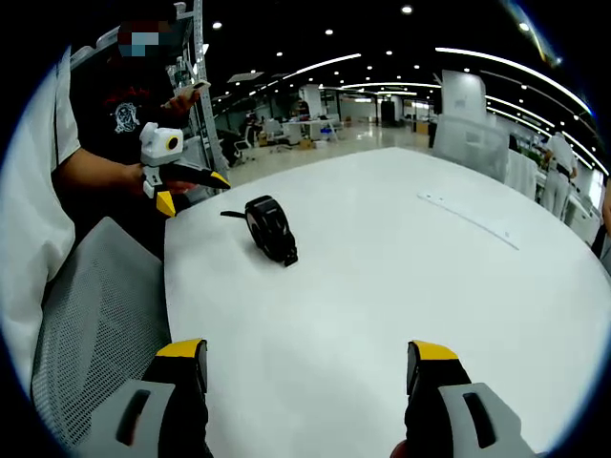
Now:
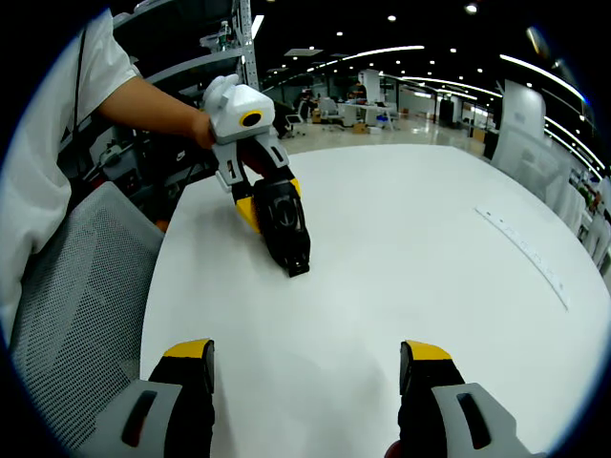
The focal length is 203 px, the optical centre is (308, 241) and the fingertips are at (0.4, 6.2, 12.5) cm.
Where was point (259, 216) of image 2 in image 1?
[253, 227]
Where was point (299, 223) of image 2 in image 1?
[285, 228]
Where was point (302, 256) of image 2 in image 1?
[291, 250]
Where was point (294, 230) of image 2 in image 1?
[282, 233]
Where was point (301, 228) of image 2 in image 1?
[286, 231]
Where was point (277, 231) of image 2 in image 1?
[271, 233]
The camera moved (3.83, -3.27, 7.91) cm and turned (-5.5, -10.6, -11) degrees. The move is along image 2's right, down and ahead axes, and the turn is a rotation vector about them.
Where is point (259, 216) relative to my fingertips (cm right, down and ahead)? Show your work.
Match in image 1: (253, 227)
Lens distortion: small
Without the rotation = (253, 227) rotated by (5.5, 10.6, 11) degrees = (297, 201)
Disparity in x = 297 - 259 = 38 px
Pixels from centre = 297 - 308 = -11 px
Depth = (focal length × move right - pixels from centre × move ahead) / disparity = (203 × 3.83 - (-11) × 7.91) / 38 = (777.49 - (-87.01)) / 38 = 864.5 / 38 = 22.8 cm
Right of the camera ≈ -5.7 cm
Down from the camera ≈ -2.9 cm
Offset = (right, down, depth) - fingertips = (-5.7, -2.9, 22.8) - (0.4, 6.2, 12.5) = (-6.1, -9.1, 10.3) cm
Between the fingers? no
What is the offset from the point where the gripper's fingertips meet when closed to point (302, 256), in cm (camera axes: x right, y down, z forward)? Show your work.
Match in image 1: (291, 250)
Lens distortion: small
Without the rotation = (291, 250) rotated by (5.5, 10.6, 11) degrees = (329, 231)
Disparity in x = 329 - 302 = 27 px
Pixels from centre = 329 - 308 = 21 px
Depth = (focal length × move right - pixels from centre × move ahead) / disparity = (203 × 3.83 - 21 × 7.91) / 27 = (777.49 - 166.11) / 27 = 611.38 / 27 = 22.6 cm
Right of the camera = (x - centre x) × depth / focal length = (302 - 308) × 22.6 / 203 = -0.7 cm
Down from the camera = (y - centre y) × depth / focal length = (256 - 241) × 22.6 / 203 = 1.7 cm
Offset = (right, down, depth) - fingertips = (-0.7, 1.7, 22.6) - (0.4, 6.2, 12.5) = (-1.1, -4.5, 10.1) cm
Between the fingers? no
